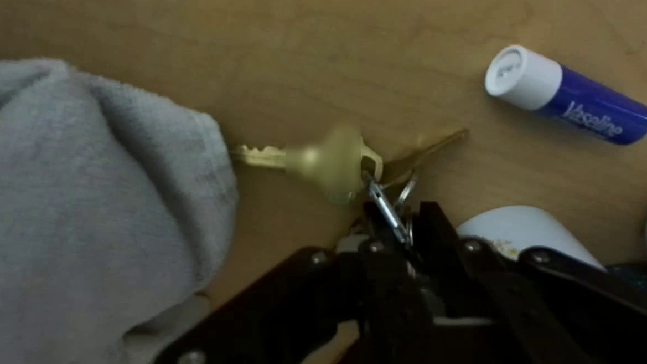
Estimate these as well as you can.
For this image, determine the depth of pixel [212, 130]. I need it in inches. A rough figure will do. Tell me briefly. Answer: Pixel [212, 130] lies at roughly 6 inches from the camera.
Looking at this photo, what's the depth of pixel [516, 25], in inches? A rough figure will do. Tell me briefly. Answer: Along the camera's viewing axis, pixel [516, 25] is 6 inches out.
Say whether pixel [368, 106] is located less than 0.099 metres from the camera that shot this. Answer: No
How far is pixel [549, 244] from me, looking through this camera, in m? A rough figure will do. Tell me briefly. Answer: Pixel [549, 244] is at a depth of 0.18 metres.
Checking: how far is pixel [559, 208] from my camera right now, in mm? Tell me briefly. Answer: From where the picture was taken, pixel [559, 208] is about 208 millimetres away.
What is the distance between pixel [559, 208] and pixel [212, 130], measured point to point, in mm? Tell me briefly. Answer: The straight-line distance between pixel [559, 208] and pixel [212, 130] is 176 millimetres.
